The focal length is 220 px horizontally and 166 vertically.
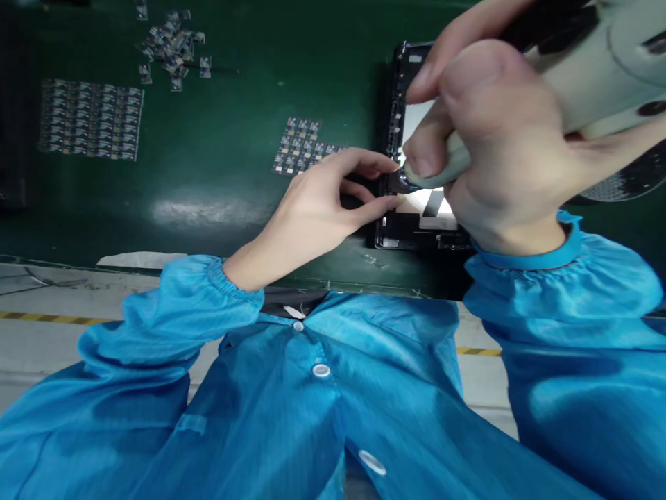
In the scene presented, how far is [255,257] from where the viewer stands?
0.170m

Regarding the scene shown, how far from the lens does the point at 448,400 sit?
0.846 feet

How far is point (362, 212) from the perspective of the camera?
0.190 m

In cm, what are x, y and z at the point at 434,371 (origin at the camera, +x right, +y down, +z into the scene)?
(14.4, 23.6, 35.4)

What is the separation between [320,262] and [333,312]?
17.5cm

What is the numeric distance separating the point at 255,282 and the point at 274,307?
23.8 cm

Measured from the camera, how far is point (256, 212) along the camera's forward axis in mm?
223

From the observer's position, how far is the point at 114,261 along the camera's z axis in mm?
201

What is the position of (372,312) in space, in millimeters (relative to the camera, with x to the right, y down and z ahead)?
(66, 146, 403)

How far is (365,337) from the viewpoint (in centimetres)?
35.5

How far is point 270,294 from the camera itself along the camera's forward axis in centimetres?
40.4

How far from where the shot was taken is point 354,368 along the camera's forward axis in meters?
0.291

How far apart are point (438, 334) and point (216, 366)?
357 mm

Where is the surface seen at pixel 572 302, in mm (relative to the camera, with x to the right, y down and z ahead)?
(157, 46, 178)

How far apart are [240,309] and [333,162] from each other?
0.604 feet

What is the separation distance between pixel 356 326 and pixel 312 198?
29.5 cm

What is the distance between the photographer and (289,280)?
0.241 m

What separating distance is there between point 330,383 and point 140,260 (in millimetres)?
275
